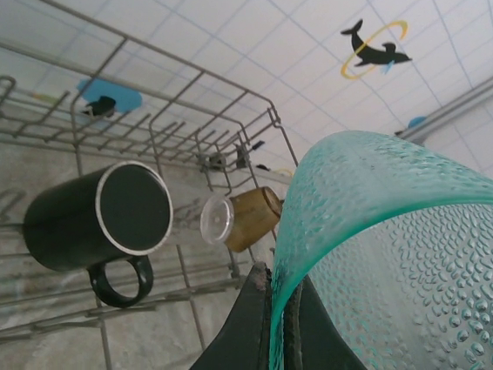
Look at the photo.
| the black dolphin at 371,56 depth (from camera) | 581 mm |
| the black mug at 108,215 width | 103 mm |
